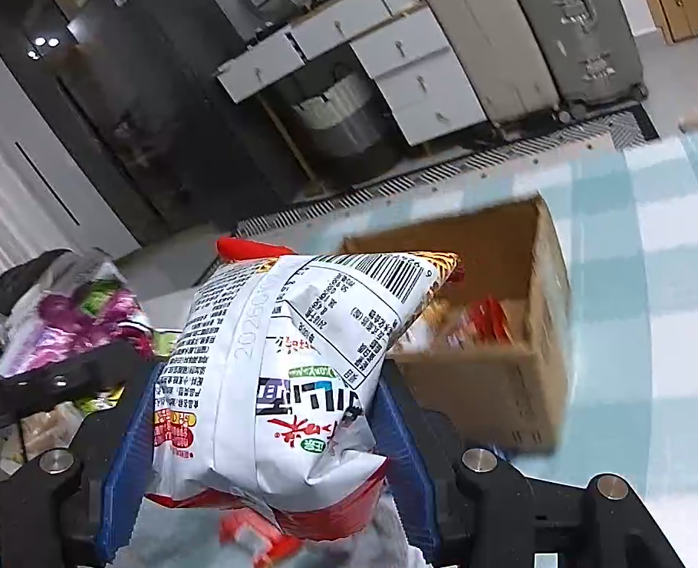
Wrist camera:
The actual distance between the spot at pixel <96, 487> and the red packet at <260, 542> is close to 332 mm.
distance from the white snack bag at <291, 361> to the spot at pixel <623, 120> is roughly 1920 mm
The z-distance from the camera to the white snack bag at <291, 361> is 105 mm.
